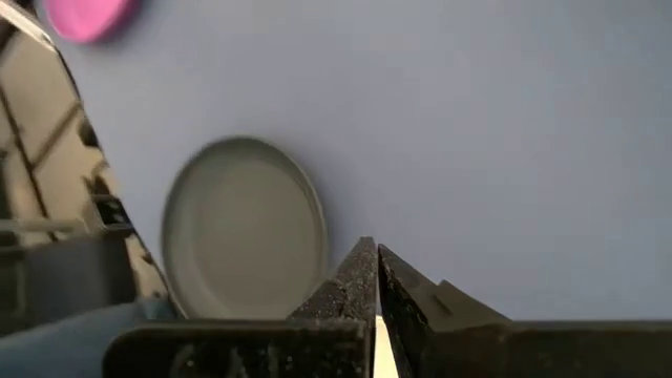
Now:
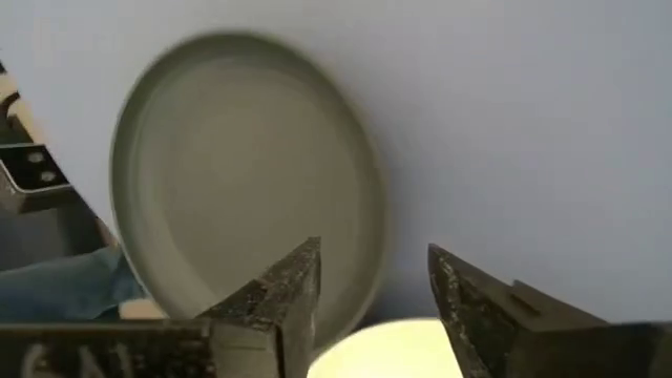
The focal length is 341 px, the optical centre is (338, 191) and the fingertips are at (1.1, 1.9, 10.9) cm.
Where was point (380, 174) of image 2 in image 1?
[324, 237]
